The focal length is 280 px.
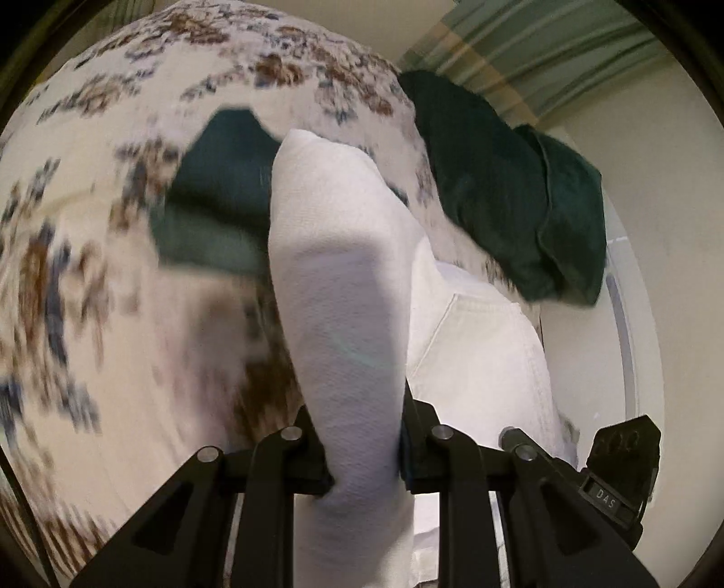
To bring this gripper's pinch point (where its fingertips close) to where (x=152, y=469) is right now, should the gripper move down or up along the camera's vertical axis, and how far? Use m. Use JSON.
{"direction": "down", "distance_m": 0.140}

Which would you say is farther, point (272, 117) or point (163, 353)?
point (272, 117)

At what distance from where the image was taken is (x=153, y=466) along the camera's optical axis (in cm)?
19.8

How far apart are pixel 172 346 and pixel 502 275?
80.7 centimetres

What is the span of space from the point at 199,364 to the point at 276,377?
0.317ft

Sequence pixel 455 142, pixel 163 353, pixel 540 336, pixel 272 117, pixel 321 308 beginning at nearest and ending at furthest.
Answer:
pixel 321 308 < pixel 163 353 < pixel 272 117 < pixel 455 142 < pixel 540 336

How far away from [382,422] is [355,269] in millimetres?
53

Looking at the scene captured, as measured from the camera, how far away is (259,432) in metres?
0.287

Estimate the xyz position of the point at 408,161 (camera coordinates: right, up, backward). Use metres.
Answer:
(0.127, 0.402, -0.682)

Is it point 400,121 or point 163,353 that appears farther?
point 400,121

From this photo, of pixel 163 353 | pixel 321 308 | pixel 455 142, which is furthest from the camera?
pixel 455 142

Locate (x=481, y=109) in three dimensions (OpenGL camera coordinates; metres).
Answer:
(0.412, 0.692, -0.719)

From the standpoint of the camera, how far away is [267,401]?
30.8 cm

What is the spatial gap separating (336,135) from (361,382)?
2.041ft

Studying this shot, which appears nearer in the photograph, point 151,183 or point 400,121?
point 151,183

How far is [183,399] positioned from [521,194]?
2.771ft

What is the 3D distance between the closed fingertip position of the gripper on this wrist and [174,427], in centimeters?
24.7

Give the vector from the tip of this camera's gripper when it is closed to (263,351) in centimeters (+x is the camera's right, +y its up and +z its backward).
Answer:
(-12.3, -2.0, -19.5)

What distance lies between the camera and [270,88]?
475 mm

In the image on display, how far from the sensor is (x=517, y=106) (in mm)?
1019

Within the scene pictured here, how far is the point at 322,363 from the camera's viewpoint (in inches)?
3.50

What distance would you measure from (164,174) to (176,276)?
0.549ft

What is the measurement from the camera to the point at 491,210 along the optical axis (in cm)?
61.2

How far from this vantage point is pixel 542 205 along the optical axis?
0.652 meters

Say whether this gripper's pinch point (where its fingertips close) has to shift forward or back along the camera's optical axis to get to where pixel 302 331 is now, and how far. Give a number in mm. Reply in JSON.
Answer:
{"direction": "back", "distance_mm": 37}

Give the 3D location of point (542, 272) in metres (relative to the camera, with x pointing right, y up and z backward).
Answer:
(0.554, 0.110, -0.721)

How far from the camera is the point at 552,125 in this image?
3.379 feet
